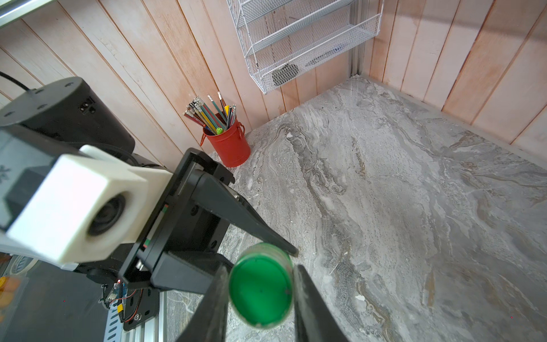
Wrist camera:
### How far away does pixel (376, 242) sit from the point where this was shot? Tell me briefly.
The camera's distance to pixel (376, 242) comes out to 33.1 cm.

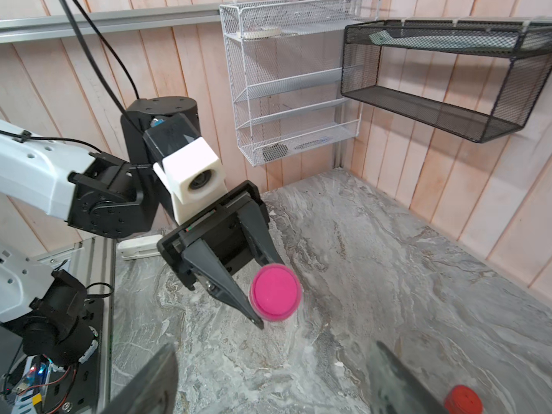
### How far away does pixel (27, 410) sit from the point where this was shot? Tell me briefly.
The camera's distance to pixel (27, 410) comes out to 37.8 cm.

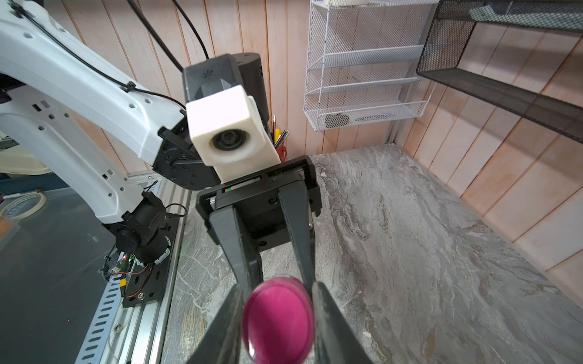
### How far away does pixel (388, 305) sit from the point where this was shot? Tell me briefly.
The camera's distance to pixel (388, 305) comes out to 36.2 cm.

